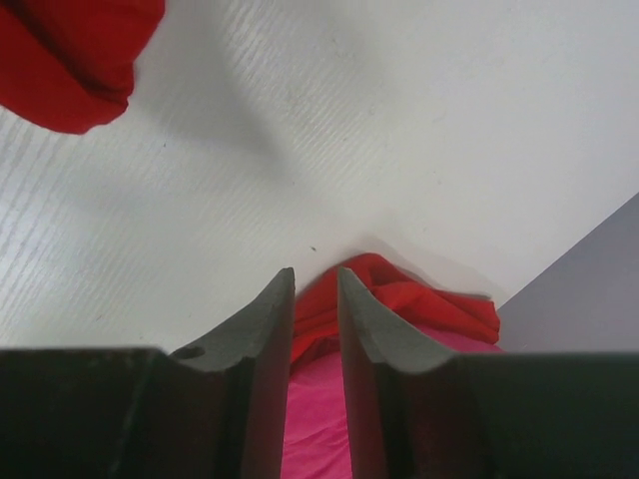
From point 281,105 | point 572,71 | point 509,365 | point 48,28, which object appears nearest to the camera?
point 509,365

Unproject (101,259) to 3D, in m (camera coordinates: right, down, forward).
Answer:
(-0.107, 0.006, 0.179)

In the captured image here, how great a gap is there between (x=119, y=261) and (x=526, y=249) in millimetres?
280

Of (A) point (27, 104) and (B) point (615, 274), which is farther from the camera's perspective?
(B) point (615, 274)

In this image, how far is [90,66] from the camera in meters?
0.125

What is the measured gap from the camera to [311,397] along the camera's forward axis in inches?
9.52

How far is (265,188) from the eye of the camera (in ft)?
0.612

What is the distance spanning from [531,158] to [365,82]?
0.410ft

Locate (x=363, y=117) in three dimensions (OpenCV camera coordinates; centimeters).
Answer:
(1.6, -6.0, 18.1)

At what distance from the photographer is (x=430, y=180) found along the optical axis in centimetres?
21.9

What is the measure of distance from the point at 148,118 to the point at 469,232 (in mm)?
203

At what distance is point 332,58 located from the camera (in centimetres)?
15.9

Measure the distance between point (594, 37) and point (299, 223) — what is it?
175 millimetres

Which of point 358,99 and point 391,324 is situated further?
point 358,99

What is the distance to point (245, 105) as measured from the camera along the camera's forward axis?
0.519ft

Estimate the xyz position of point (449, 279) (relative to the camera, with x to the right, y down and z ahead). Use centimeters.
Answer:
(9.1, 2.5, 29.1)

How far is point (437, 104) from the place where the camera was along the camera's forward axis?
18.8 centimetres

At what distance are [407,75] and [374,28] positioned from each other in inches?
1.05

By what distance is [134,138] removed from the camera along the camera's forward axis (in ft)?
0.497

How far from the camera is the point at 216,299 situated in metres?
0.220

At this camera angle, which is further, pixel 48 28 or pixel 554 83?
pixel 554 83

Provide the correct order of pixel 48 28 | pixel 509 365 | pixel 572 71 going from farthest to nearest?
pixel 572 71, pixel 48 28, pixel 509 365

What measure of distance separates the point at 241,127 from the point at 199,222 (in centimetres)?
5.1
